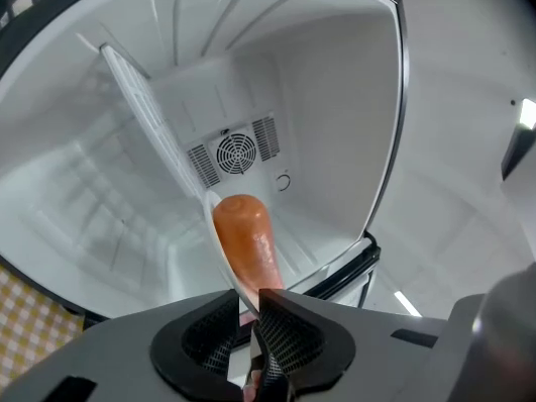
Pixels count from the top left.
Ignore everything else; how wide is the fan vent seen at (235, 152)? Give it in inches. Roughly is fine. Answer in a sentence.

The width across the fan vent seen at (235, 152) works out to 3 in.

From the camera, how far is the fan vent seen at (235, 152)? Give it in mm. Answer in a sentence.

The camera sees the fan vent seen at (235, 152) at a depth of 283 mm.

